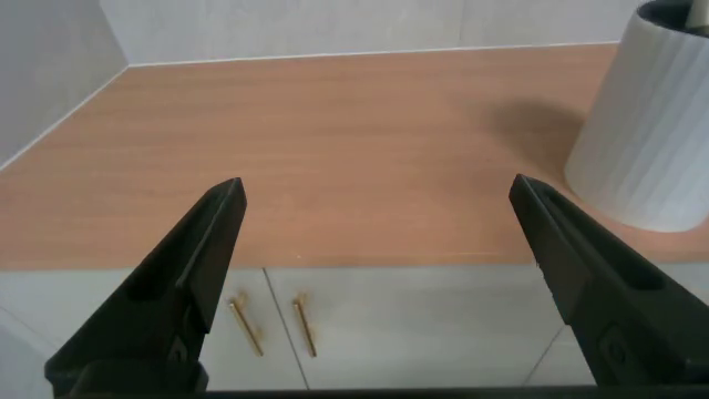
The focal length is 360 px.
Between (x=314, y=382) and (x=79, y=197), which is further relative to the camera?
(x=314, y=382)

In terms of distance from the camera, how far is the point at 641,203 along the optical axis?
0.37 meters

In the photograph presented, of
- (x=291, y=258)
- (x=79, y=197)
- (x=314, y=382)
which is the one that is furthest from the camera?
(x=314, y=382)

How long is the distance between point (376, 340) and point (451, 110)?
15.97 inches

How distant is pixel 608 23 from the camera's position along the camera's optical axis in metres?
0.79

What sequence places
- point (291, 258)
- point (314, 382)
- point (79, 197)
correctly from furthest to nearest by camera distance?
point (314, 382) → point (79, 197) → point (291, 258)

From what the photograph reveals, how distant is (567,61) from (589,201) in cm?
49.2

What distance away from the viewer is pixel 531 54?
791 millimetres

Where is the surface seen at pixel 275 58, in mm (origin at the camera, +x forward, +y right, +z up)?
(864, -186, 348)

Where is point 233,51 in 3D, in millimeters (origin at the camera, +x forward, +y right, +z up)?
(858, -286, 362)

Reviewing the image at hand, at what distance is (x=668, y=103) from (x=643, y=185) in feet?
0.28

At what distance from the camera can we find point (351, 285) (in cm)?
42.8

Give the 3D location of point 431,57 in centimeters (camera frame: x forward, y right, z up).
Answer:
(80.6, 17.5, 32.7)

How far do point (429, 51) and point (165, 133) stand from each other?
23.37 inches

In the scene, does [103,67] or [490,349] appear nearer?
[490,349]

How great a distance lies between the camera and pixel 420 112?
636 millimetres

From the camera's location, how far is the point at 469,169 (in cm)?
51.5

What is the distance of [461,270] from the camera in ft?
1.31

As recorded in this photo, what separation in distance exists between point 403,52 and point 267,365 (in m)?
0.72

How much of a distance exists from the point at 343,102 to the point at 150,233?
39.8 centimetres

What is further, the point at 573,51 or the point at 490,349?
the point at 573,51

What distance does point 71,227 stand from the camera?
48.8 cm

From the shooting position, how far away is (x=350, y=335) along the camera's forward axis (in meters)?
0.53
